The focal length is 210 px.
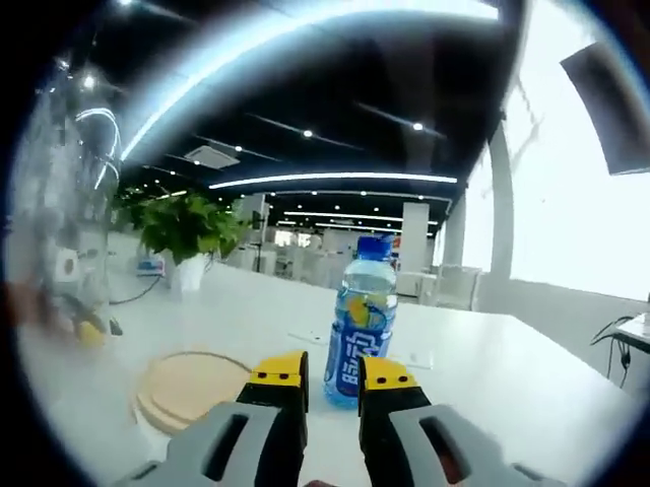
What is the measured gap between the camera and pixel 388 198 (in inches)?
195.44

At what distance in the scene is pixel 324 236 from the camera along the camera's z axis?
508.8 cm

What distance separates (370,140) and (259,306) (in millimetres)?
3187

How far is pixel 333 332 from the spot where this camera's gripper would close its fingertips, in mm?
107

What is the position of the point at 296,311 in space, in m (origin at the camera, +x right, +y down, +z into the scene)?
(-0.109, 0.179, 0.605)

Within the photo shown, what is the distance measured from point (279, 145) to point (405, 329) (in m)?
3.692

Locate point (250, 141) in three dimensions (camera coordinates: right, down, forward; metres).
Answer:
(-1.465, -1.930, 3.247)

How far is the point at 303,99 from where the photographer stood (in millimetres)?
2296

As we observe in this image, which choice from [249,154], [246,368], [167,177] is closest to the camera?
[246,368]

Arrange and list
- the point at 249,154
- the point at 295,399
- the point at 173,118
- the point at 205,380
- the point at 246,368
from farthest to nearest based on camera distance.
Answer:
the point at 249,154 > the point at 173,118 > the point at 246,368 > the point at 205,380 > the point at 295,399

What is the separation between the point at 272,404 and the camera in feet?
0.201

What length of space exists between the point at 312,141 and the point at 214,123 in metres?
1.702

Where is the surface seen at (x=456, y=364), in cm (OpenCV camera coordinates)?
(23.7, 22.0, 32.3)

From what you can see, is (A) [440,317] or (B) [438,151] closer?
(A) [440,317]

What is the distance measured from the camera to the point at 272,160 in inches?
153.59

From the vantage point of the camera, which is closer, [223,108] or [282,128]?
[223,108]

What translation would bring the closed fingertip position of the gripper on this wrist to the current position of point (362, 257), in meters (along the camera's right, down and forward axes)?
(0.019, -0.048, 0.100)

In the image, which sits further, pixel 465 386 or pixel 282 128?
pixel 282 128

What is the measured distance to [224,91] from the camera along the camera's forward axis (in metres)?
2.022

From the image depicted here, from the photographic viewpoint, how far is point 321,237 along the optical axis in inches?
201.80

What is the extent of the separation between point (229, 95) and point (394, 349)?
3.279 m

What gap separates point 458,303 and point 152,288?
2304 mm

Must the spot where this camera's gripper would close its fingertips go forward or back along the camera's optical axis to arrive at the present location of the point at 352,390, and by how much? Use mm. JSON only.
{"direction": "forward", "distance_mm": 81}

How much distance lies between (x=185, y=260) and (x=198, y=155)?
4.285 metres

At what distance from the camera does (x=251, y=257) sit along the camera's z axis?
4.022 metres

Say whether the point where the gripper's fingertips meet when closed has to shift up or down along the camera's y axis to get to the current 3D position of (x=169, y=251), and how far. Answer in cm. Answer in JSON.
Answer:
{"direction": "up", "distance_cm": 5.4}

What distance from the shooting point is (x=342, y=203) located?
17.009 feet
